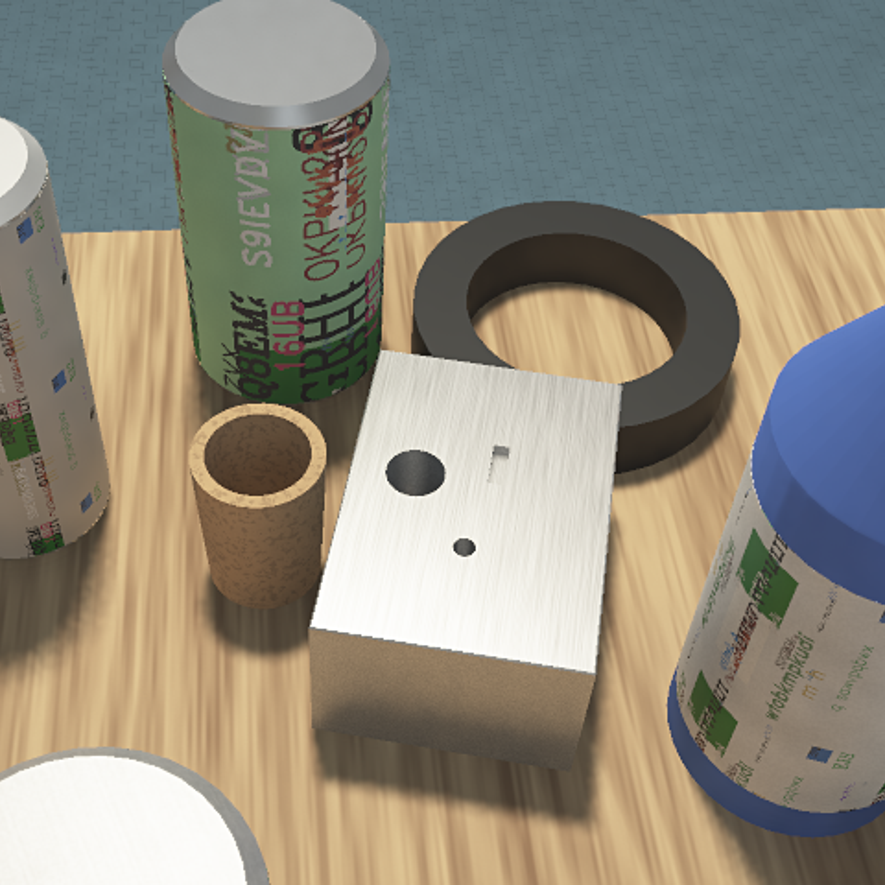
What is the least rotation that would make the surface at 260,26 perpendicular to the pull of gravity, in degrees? about 0°
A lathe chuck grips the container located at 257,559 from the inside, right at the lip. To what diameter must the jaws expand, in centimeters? about 3.0 cm
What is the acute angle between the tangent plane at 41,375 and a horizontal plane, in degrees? about 90°
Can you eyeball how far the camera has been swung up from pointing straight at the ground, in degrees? about 41°
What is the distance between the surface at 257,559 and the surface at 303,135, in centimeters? about 12.0 cm
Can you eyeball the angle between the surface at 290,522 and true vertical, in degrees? about 2°
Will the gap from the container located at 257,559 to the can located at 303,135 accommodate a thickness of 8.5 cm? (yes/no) no
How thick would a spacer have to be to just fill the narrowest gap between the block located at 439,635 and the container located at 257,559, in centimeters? about 0.7 cm
